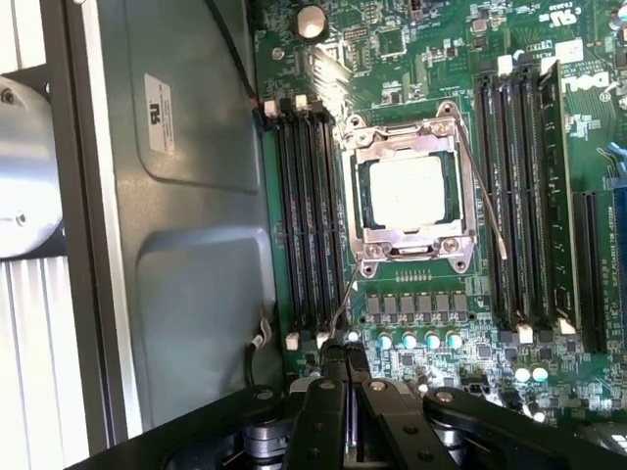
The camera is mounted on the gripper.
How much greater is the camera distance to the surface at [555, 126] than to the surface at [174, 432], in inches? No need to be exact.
4
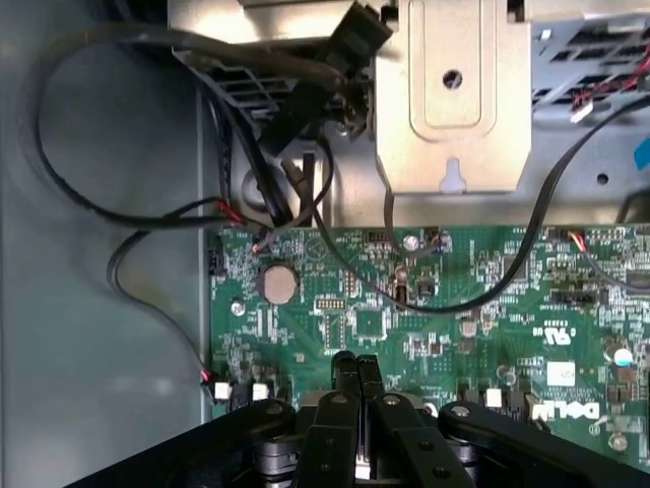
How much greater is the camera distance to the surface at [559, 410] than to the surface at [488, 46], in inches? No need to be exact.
3
